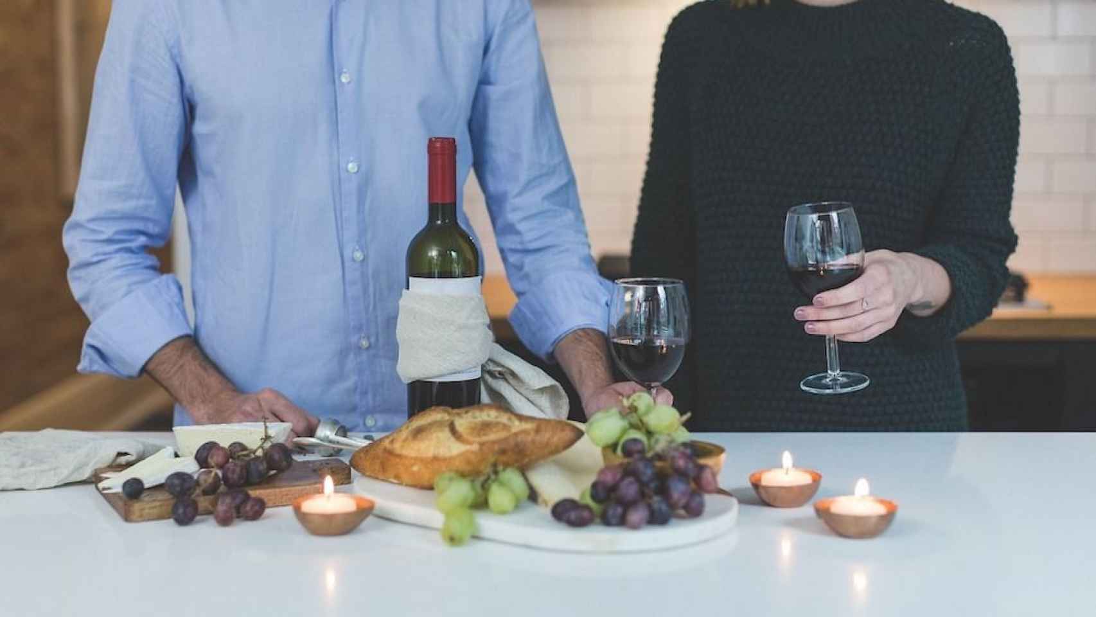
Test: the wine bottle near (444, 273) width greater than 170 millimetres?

No

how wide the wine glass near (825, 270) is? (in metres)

Approximately 0.078 metres

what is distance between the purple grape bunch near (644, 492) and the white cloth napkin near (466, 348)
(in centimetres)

Approximately 36.8 centimetres

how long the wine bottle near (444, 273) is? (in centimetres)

Approximately 28.6 centimetres

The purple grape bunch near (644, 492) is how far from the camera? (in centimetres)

Approximately 186.1 centimetres

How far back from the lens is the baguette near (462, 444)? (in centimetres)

Approximately 193.4 centimetres

